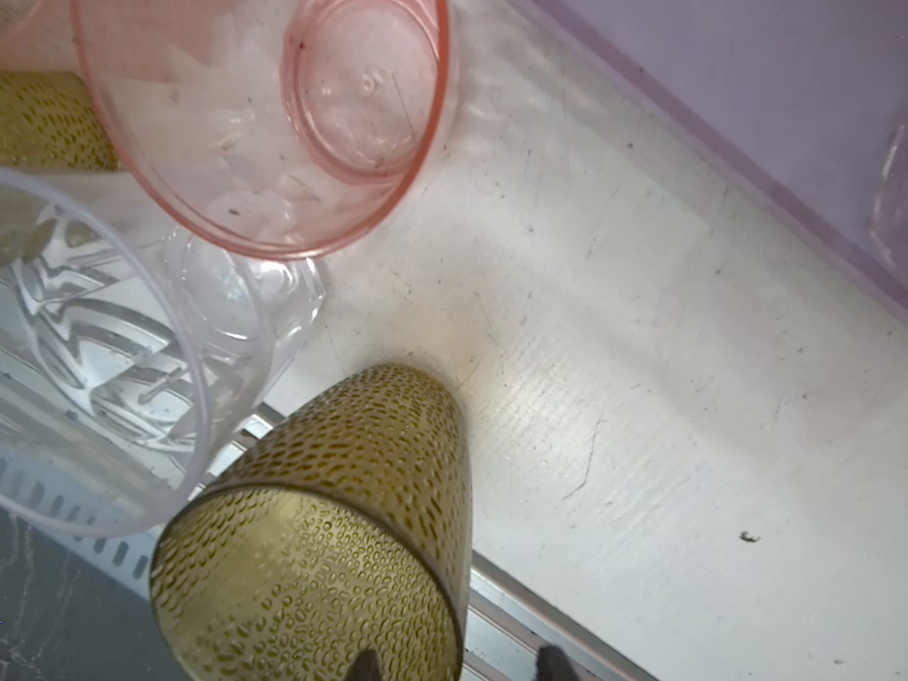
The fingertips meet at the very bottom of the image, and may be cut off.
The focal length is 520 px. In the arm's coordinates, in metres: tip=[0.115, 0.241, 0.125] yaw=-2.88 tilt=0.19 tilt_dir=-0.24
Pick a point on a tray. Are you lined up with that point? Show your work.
Tray: at (785, 33)
Spot straight below the gripper: (461, 591)
Gap right in the image ≈ 0.076 m
Gap up in the image ≈ 0.112 m
Image right, in the arm's axes = (cos(yaw), sin(yaw)) = (cos(-2.88), sin(-2.88)) = (-0.966, -0.259)
Image up, in the arm's axes = (-sin(yaw), cos(yaw)) = (0.259, -0.966)
Move = gap right * image right + gap up * image up = 0.076 * (-0.966, -0.259) + 0.112 * (0.259, -0.966) = (-0.044, -0.128) m
Goal = tip + move = (0.115, 0.241) + (-0.044, -0.128) = (0.071, 0.113) m
Length of the move = sqrt((-0.044)^2 + (-0.128)^2) = 0.135 m
Lined up (within 0.02 m)? 0.135 >= 0.02, so no
